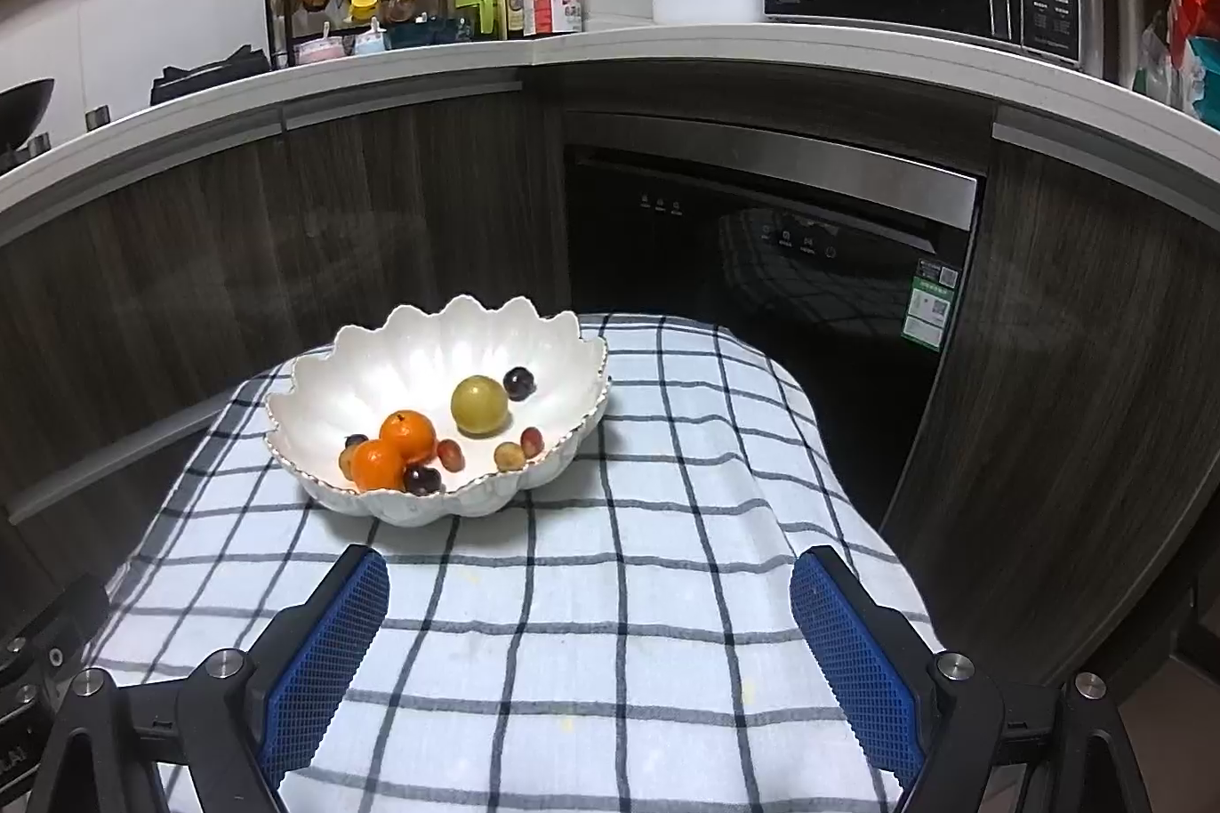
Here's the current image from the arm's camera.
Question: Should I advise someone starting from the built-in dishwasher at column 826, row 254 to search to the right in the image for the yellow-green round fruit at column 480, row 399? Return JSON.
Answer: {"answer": "no"}

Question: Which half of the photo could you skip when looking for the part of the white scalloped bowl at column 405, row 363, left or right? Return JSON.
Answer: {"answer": "right"}

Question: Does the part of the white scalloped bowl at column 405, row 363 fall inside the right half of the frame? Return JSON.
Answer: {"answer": "no"}

